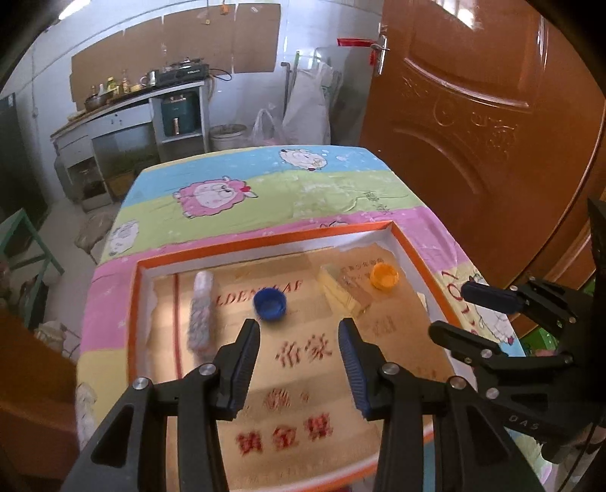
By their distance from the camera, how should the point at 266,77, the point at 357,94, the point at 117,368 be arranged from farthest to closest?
the point at 266,77
the point at 357,94
the point at 117,368

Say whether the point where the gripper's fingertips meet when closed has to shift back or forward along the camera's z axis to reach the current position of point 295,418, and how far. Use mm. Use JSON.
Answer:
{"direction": "forward", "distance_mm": 24}

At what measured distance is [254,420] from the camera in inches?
5.90

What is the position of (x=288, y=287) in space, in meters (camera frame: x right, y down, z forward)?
(-0.012, 0.023, 0.232)

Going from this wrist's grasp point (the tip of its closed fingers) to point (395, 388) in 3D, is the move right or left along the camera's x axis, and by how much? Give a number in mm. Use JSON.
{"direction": "right", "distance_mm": 32}

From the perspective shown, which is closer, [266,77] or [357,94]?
[357,94]

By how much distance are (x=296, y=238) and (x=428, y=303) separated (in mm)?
161

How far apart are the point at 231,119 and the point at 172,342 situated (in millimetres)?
1864

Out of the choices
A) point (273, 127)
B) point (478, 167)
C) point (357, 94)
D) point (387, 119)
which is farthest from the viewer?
point (357, 94)

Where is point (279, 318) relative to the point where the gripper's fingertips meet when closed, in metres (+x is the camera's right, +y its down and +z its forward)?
(-0.019, 0.015, 0.079)

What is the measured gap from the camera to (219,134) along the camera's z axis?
1449 mm

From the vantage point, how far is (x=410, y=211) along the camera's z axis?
35.2 centimetres

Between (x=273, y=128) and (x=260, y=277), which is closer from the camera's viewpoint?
(x=260, y=277)

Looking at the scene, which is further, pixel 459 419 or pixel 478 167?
pixel 478 167

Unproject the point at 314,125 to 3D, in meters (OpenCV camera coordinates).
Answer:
(0.080, -0.789, 1.153)

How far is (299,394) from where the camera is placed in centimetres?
16.7

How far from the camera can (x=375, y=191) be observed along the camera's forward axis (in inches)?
14.90

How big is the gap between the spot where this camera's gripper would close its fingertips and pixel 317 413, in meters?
0.089

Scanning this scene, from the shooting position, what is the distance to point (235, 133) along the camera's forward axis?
4.686 ft

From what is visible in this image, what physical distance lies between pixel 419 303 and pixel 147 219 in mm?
380

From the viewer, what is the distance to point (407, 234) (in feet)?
1.018

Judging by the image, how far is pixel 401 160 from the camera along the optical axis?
710 millimetres

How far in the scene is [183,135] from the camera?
1212mm

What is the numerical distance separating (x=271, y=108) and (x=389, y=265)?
4.211 feet

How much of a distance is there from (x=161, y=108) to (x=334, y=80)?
109.3 cm

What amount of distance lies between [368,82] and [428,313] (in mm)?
1460

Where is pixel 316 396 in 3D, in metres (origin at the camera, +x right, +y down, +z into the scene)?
(0.012, 0.107, 0.167)
